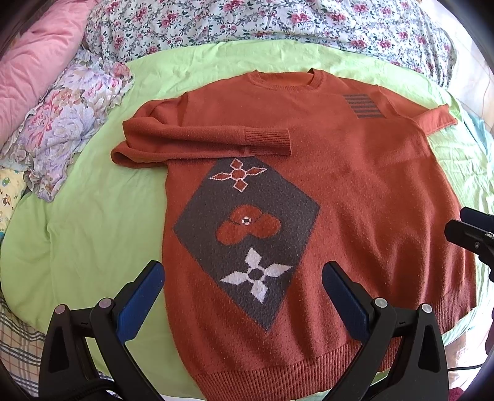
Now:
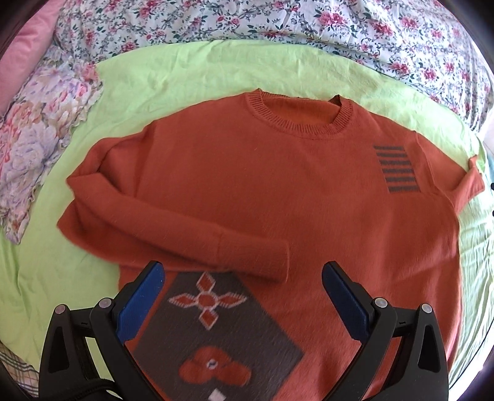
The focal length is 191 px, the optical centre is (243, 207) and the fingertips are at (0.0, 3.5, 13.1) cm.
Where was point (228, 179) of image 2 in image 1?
[243, 114]
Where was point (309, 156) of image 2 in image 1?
[295, 100]
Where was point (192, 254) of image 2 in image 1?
[228, 139]
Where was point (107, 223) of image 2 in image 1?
[162, 138]
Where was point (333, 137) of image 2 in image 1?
[311, 91]
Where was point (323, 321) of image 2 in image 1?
[326, 182]
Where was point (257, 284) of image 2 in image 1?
[273, 159]
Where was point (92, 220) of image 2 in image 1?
[145, 144]
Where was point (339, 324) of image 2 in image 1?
[341, 186]
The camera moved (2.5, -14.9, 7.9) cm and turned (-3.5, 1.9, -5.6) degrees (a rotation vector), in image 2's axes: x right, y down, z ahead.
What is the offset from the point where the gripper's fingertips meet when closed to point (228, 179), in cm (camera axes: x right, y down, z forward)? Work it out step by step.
In image 1: (243, 114)
Lens distortion: too large to triangulate
Depth ≈ 21.1 cm
Right of the camera = (x − centre x) × depth / focal length = (228 − 243) × 21.1 / 191 = -1.7 cm
Down from the camera = (y − centre y) × depth / focal length = (179 − 207) × 21.1 / 191 = -3.1 cm
Offset = (right, down, depth) − fingertips = (-1.7, -3.1, 21.1) − (0.0, 3.5, 13.1) = (-1.7, -6.6, 8.0) cm
Between the fingers? no
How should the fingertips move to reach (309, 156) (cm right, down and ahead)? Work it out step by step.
In image 1: (295, 100)
Lens distortion: too large to triangulate
Depth ≈ 22.7 cm
Right of the camera ≈ 8.4 cm
Down from the camera ≈ -6.5 cm
Offset = (right, down, depth) − fingertips = (8.4, -6.5, 22.7) − (0.0, 3.5, 13.1) = (8.4, -10.0, 9.6) cm
Between the fingers? no
